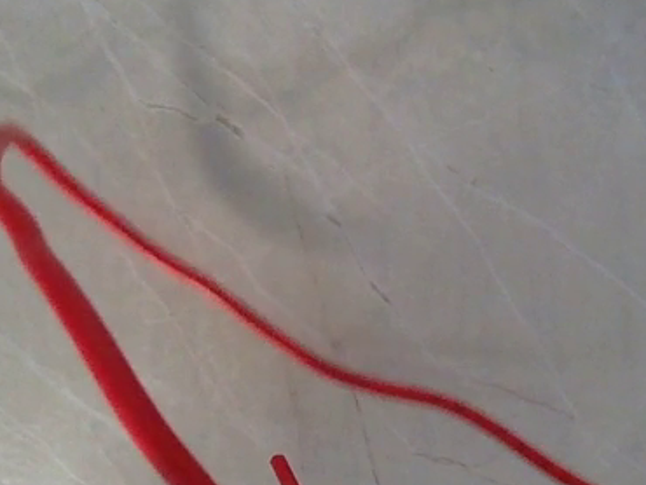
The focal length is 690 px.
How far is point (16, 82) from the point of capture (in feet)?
0.370

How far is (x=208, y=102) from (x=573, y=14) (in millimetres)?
65

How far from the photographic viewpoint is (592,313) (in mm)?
130

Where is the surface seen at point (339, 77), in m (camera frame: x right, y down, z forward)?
(0.003, -0.028, 0.119)

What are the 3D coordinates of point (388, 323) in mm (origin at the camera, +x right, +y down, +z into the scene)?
(12, 15, 125)

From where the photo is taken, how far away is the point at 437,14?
12.0 centimetres

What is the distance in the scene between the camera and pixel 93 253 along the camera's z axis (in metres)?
0.117

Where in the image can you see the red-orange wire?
[400,393]

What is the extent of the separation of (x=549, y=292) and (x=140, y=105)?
80 mm

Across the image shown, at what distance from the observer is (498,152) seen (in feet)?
0.406

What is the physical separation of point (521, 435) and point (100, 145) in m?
0.094

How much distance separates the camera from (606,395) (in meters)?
0.132

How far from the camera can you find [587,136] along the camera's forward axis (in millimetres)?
126

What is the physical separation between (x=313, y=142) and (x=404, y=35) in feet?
0.077

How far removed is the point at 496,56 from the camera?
0.400 feet
